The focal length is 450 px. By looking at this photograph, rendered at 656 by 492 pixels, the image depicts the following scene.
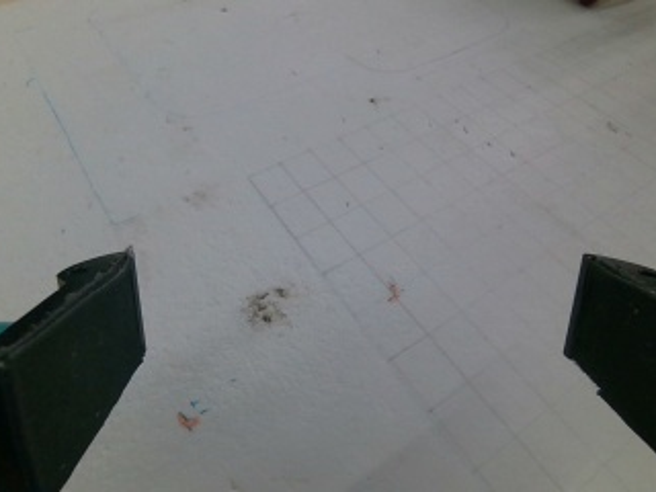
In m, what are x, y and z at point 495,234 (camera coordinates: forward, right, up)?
(0.231, 0.085, 0.006)

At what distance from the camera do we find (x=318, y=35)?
13.67 inches

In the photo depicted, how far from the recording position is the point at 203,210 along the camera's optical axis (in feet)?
0.75

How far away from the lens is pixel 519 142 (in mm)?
279

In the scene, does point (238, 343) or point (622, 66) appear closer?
point (238, 343)

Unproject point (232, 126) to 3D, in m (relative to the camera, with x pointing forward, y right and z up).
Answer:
(0.272, -0.059, 0.074)

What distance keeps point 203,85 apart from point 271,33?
8.4 cm

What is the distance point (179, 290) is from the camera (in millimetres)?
198

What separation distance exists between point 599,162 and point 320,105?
17.3cm

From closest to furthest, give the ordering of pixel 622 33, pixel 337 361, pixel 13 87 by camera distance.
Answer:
pixel 337 361
pixel 13 87
pixel 622 33

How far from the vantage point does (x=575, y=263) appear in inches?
8.77

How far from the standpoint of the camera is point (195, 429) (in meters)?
0.16

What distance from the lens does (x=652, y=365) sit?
7.8 centimetres

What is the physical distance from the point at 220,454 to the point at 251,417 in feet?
0.05

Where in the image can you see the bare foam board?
(337, 154)

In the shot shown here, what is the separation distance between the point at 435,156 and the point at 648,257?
119mm

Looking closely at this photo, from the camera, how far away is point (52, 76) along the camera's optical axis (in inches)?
11.59

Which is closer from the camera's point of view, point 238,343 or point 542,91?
point 238,343
